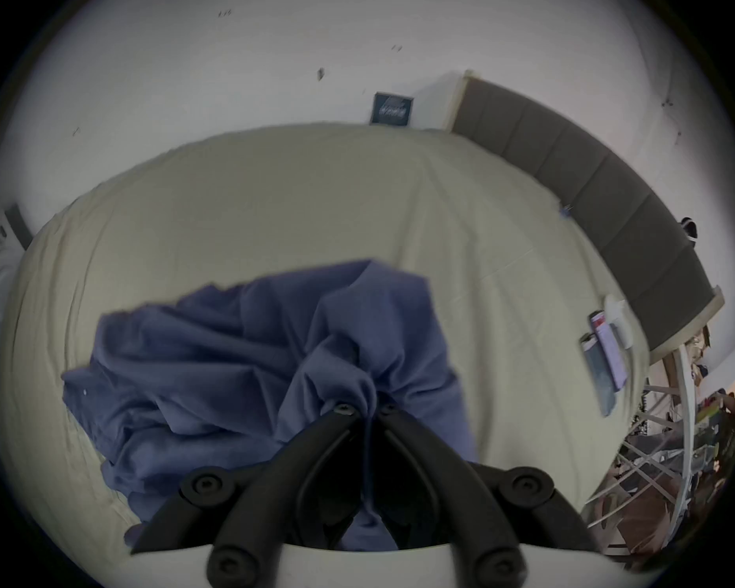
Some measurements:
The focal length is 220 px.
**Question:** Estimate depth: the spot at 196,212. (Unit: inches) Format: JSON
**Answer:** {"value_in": 9.5}

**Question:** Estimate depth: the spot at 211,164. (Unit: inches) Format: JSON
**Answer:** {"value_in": 12.9}

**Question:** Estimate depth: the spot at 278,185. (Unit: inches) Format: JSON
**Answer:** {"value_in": 11.4}

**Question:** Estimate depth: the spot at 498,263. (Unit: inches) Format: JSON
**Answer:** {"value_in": 10.2}

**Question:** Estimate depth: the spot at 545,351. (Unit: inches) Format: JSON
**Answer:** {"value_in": 8.0}

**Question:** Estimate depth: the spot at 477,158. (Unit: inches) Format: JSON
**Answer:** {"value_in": 18.3}

